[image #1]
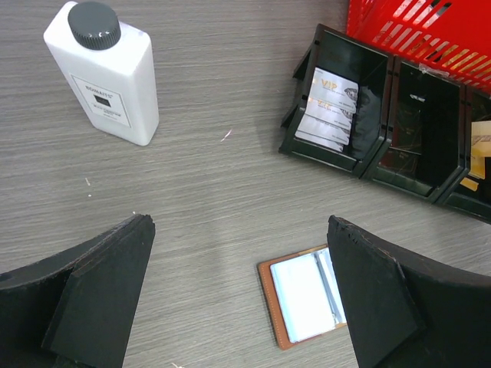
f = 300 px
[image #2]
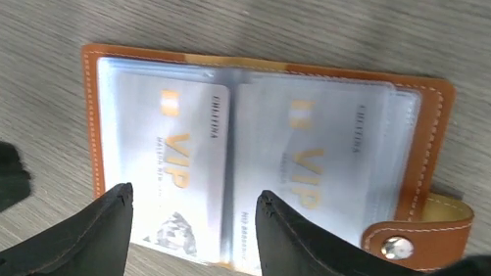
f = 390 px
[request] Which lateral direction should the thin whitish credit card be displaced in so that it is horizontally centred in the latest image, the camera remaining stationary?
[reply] Right
